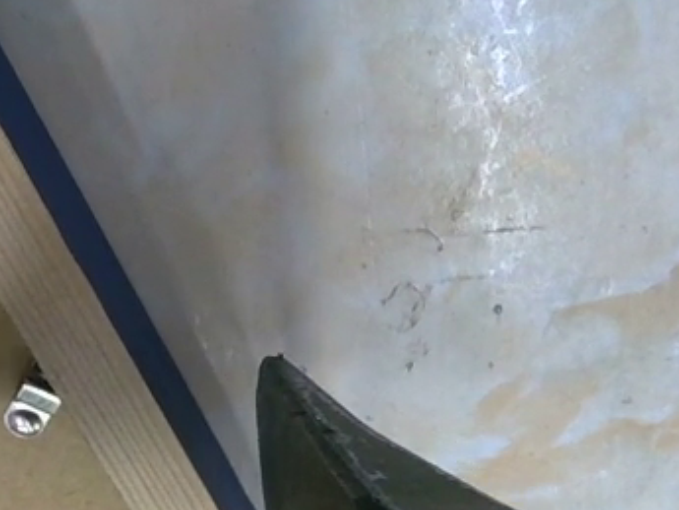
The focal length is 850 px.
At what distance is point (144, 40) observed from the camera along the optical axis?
0.130 meters

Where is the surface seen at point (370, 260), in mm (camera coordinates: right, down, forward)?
(5, 1, 151)

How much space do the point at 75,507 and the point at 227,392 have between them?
40 mm

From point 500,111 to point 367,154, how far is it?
21 millimetres

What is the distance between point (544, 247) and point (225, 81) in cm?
6.1

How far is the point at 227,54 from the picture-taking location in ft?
0.437

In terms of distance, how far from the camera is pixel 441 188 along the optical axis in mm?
147

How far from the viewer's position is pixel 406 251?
0.496 ft

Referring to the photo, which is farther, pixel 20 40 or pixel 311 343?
pixel 311 343

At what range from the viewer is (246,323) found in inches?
6.06

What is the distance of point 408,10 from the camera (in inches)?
5.27

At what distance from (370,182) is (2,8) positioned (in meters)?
0.066

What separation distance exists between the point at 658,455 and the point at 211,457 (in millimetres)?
83

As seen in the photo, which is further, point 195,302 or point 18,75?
point 195,302

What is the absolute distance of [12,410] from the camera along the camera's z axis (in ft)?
0.495

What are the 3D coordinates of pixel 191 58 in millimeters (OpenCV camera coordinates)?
(-23, -31, 133)

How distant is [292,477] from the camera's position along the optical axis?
4.42 inches

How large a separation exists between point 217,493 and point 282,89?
0.075 metres

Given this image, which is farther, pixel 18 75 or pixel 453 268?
pixel 453 268

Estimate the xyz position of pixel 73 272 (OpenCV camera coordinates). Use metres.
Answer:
(-0.043, 0.003, 0.135)

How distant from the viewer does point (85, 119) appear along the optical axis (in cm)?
13.4
